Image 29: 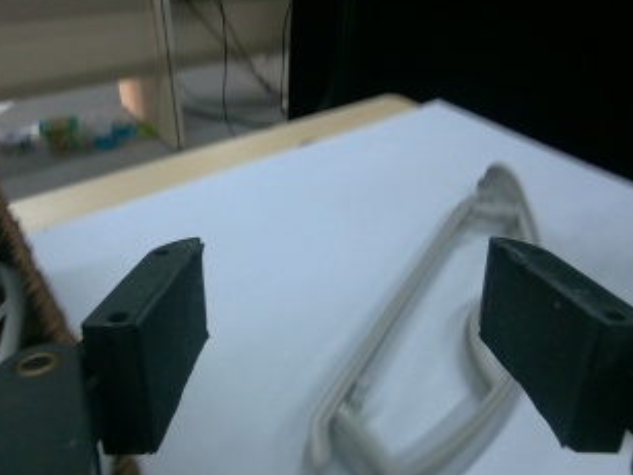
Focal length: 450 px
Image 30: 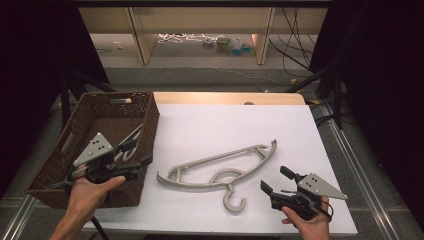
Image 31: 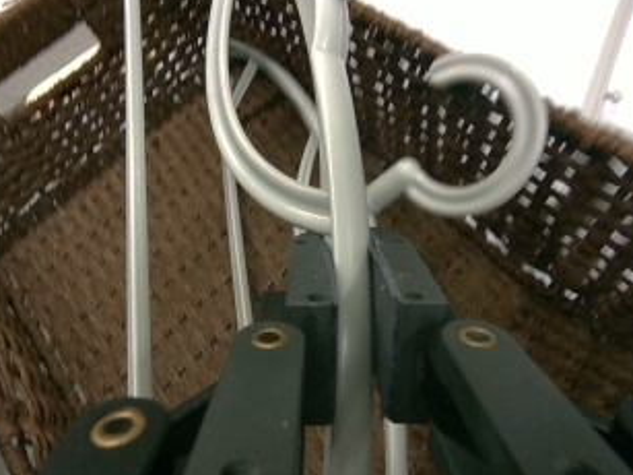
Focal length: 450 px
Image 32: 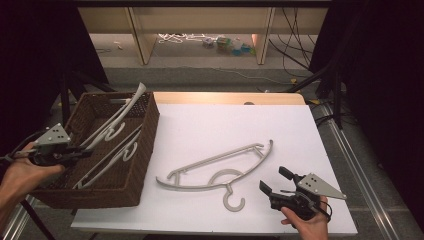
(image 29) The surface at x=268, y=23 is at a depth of 70.5 inches.
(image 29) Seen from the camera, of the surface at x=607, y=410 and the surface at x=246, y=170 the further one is the surface at x=246, y=170.
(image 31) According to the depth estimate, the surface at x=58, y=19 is 10.8 inches from the camera.
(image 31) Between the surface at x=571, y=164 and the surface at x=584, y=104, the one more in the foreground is the surface at x=571, y=164.
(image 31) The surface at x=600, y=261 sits 8.0 inches from the camera.
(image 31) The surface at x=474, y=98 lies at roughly 7.6 inches from the camera.
